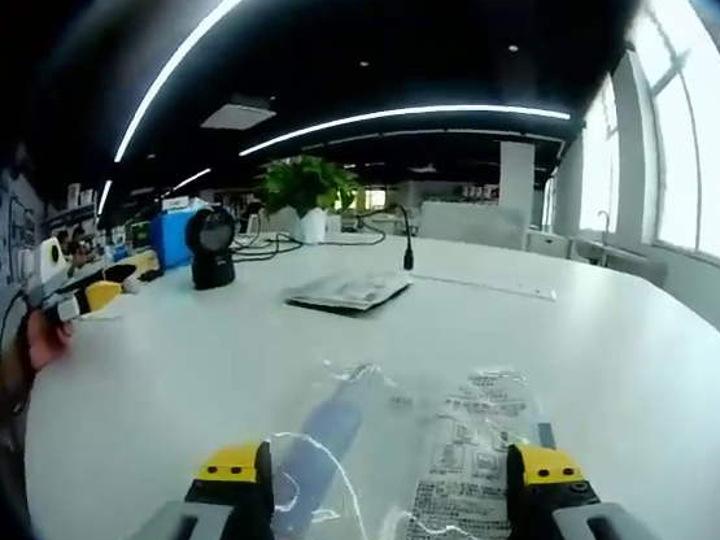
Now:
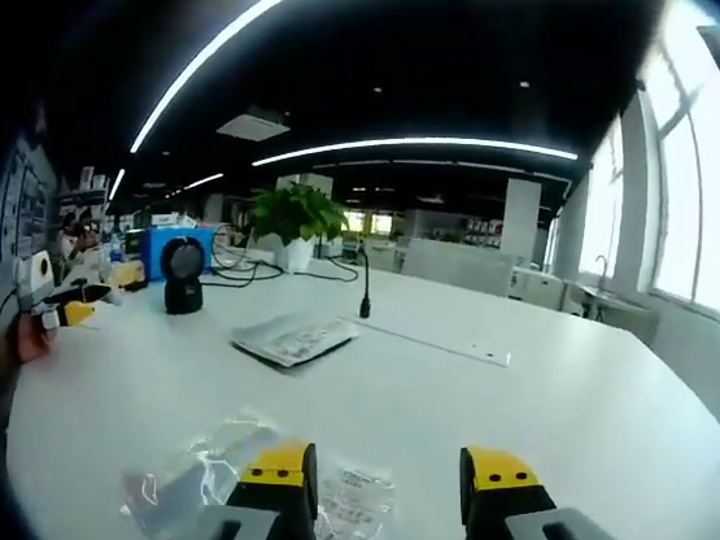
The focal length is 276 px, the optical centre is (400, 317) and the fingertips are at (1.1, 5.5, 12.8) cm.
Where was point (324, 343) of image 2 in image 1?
[389, 288]
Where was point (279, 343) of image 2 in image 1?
[343, 292]
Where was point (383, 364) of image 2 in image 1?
[450, 302]
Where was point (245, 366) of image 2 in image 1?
[312, 318]
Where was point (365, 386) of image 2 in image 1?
[445, 319]
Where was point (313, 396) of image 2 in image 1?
[401, 332]
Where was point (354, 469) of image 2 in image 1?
[479, 372]
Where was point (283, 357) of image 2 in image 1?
[356, 302]
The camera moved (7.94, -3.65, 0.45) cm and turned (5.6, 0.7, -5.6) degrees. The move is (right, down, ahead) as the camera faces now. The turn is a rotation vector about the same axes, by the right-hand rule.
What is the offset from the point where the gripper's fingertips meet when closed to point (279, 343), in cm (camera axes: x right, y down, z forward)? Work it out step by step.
Match in image 1: (343, 292)
Lens distortion: too large to triangulate
Depth ~ 31.5 cm
Right of the camera ~ -14.9 cm
Down from the camera ~ 3.2 cm
From the fingertips = (right, down, depth) - fingertips = (-14.9, 3.2, 31.5) - (1.1, 5.5, 12.8) = (-16.0, -2.3, 18.7) cm
Between the fingers? no
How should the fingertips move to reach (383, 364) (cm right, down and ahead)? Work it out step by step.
Match in image 1: (450, 302)
Lens distortion: small
Corrected for the turn = (450, 302) rotated by (-5.6, -0.7, 5.6) degrees = (446, 334)
Shift in x = 446 - 383 = 63 px
Pixels from centre = 446 - 400 = 46 px
Depth = (focal length * move right - pixels from centre * move ahead) / shift = (276 * 7.94 - 46 * 0.45) / 63 = (2191.44 - 20.7) / 63 = 2170.74 / 63 = 34.5 cm
Right of the camera = (x - centre x) * depth / focal length = (383 - 400) * 34.5 / 276 = -2.1 cm
Down from the camera = (y - centre y) * depth / focal length = (364 - 317) * 34.5 / 276 = 5.9 cm
From the fingertips = (right, down, depth) - fingertips = (-2.1, 5.9, 34.5) - (1.1, 5.5, 12.8) = (-3.2, 0.4, 21.7) cm
Between the fingers? no
